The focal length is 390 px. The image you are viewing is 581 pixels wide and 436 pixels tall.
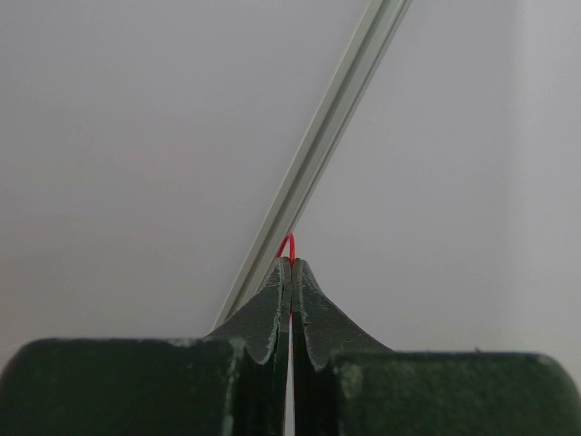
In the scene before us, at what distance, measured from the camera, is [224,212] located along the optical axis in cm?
46.1

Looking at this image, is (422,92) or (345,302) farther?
(345,302)

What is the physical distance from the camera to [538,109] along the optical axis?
0.38 metres

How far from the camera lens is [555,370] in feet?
0.11

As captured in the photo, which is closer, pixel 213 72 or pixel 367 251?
pixel 213 72

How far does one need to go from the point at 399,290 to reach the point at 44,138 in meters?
0.42

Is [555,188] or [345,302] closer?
[555,188]

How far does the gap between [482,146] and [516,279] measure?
143mm

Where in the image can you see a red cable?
[291, 240]

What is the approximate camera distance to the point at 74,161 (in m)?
0.41

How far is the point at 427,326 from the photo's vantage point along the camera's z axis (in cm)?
44.8

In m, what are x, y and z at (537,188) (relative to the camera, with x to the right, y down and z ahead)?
(0.248, -0.029, 0.389)

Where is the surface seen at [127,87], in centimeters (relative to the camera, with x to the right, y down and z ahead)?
(-16.3, -13.1, 39.4)

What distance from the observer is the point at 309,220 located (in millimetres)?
500

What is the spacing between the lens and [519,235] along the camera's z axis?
1.311 ft

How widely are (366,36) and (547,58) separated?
0.586 feet

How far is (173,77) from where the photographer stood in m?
0.40

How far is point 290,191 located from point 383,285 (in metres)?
0.16
